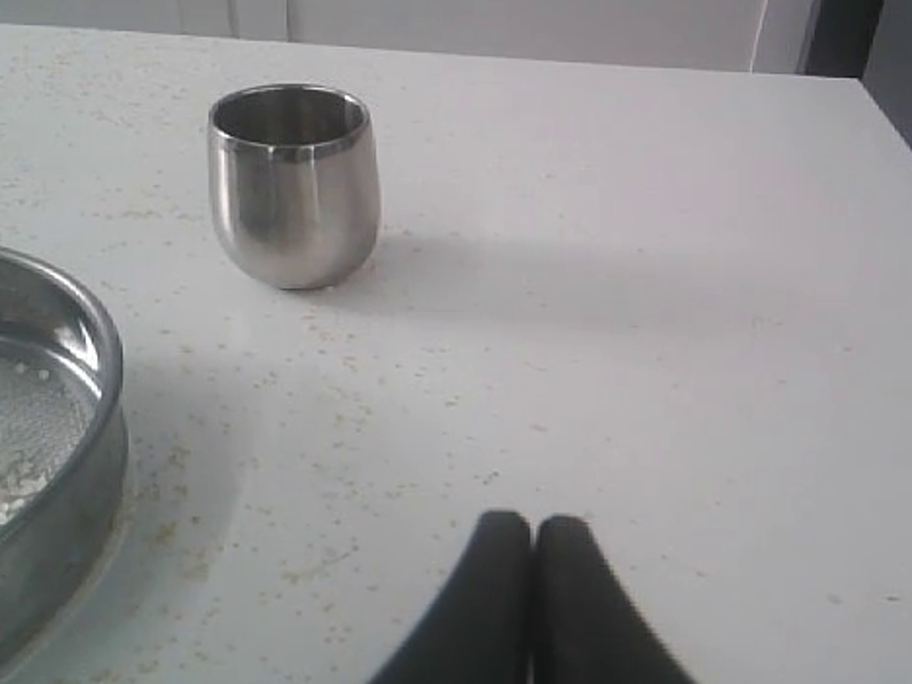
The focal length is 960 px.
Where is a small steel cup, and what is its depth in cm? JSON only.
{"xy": [295, 178], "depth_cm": 40.9}
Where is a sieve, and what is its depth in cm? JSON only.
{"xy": [18, 421], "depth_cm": 36.4}
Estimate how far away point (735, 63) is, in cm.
108.8
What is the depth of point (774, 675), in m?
0.300
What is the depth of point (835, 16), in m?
1.046
